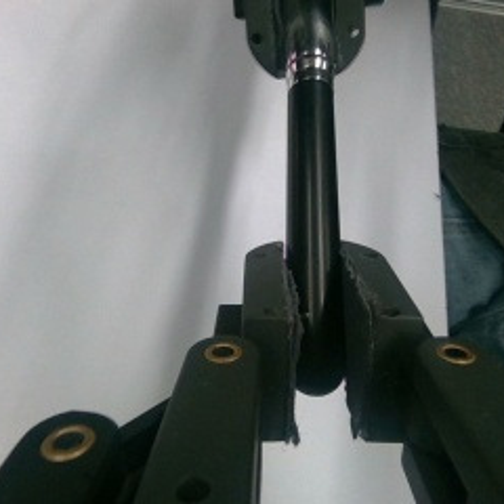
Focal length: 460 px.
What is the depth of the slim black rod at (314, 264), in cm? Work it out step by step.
Actual size ≈ 7.1 cm
Edges: (308, 80), (319, 393)
Size in pixels = √((319 − 308)² + (393 − 80)²) = 313 px
Distance from the camera = focal length × actual size ÷ size in pixels = 460 × 7.1 ÷ 313 = 10.4 cm
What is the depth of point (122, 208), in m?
0.20
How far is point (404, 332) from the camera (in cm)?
7.4
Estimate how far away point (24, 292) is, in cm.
18.6
